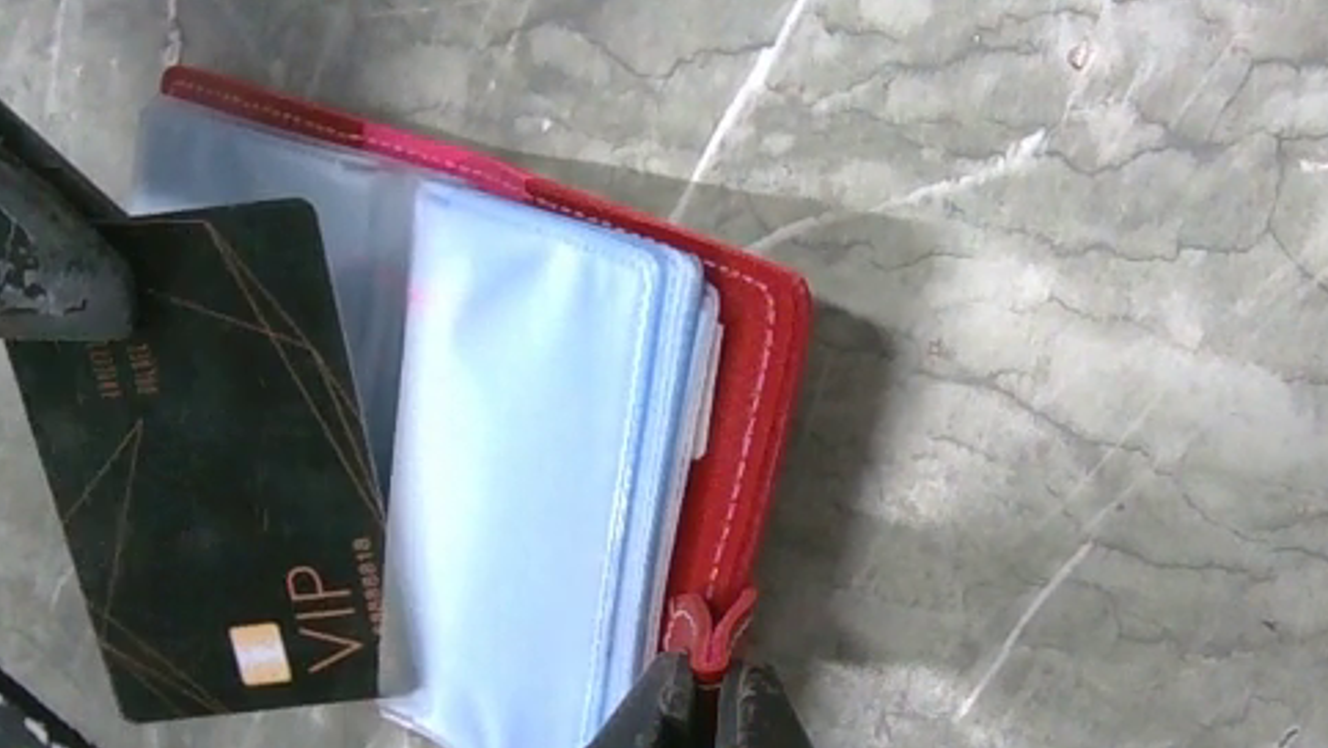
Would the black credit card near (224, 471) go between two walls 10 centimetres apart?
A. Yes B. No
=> A
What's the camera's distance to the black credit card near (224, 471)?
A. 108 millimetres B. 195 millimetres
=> B
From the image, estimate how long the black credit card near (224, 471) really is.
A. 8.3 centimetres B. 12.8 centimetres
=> A
